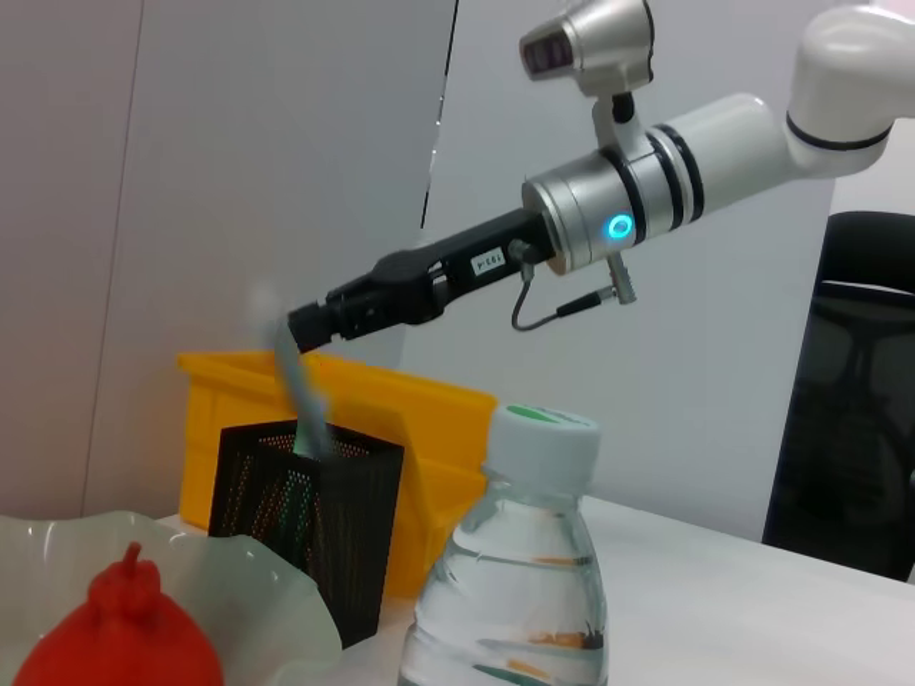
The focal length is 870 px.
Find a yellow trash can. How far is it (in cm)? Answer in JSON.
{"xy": [439, 420], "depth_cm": 65.6}
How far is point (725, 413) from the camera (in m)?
0.863
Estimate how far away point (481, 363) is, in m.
0.938
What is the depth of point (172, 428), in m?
0.671
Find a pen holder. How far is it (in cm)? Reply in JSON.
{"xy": [322, 513], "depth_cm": 43.0}
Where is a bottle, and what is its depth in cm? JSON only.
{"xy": [512, 606], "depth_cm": 23.4}
